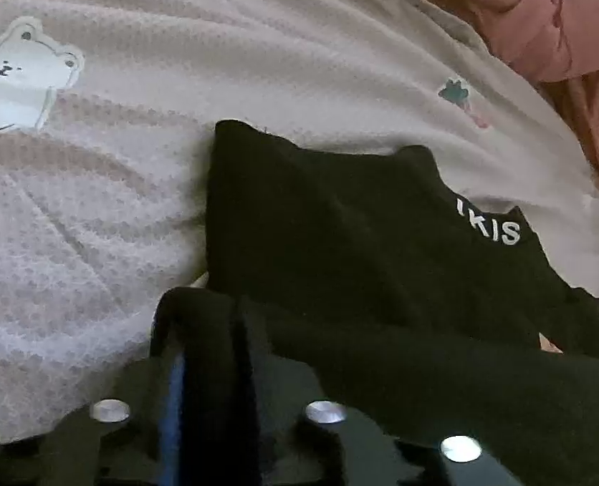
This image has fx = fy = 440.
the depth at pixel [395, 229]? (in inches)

Looks like 9.3 inches.

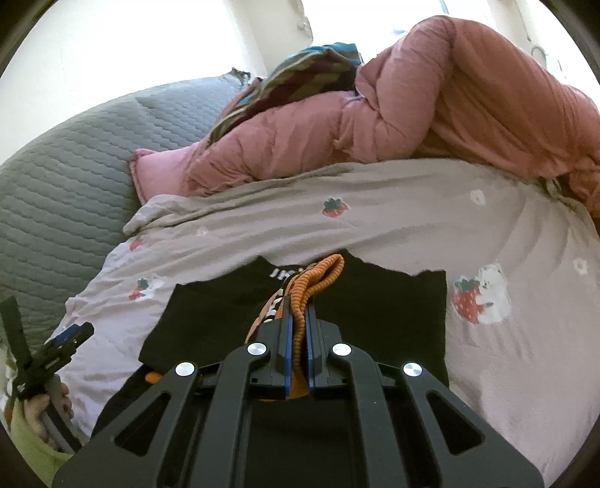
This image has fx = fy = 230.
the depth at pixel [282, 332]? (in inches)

Looks like 3.5 inches.

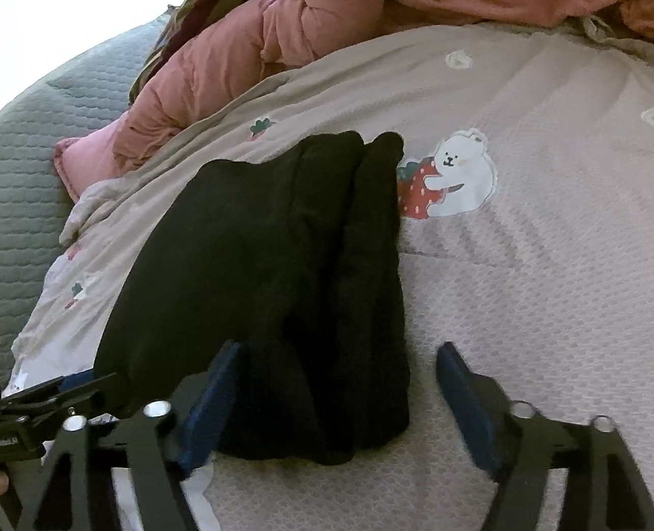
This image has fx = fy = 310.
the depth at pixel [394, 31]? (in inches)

Looks like 15.8 inches.

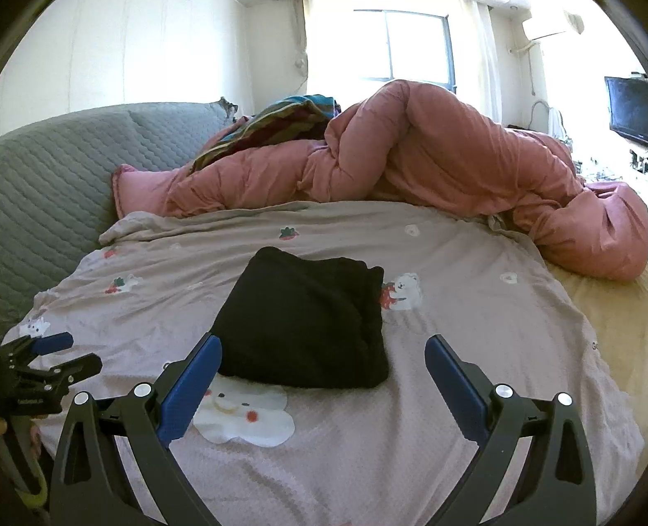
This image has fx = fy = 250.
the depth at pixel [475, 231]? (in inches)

Looks like 20.4 inches.

